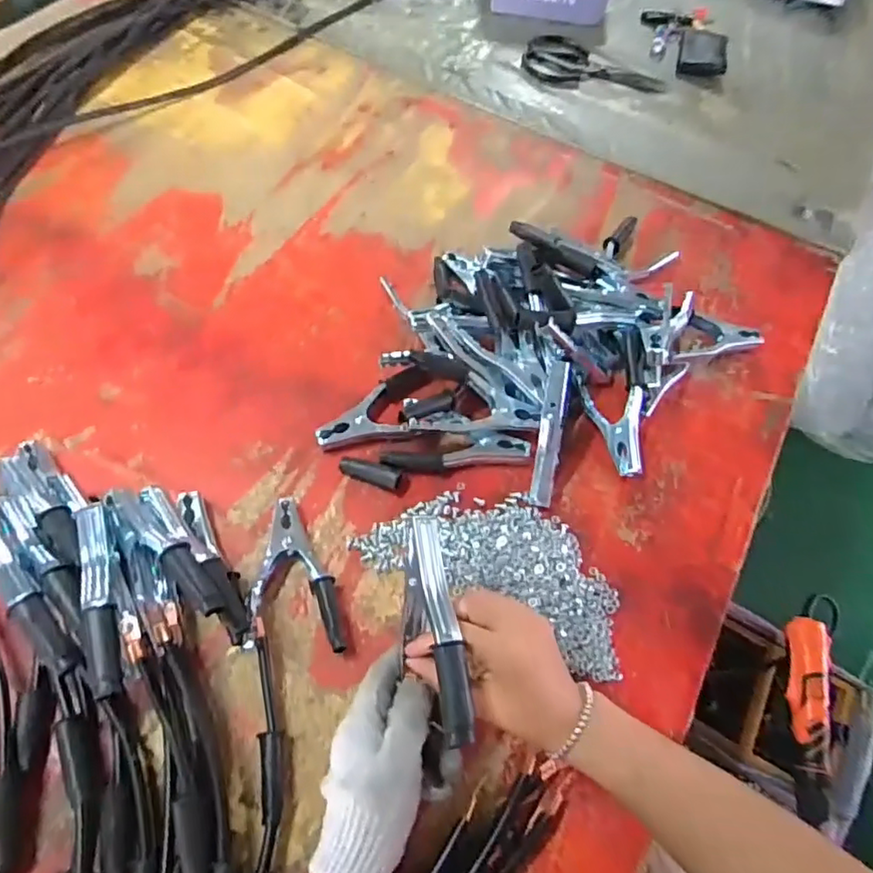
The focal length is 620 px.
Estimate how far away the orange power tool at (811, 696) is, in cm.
74.6
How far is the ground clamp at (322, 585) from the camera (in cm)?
53.9
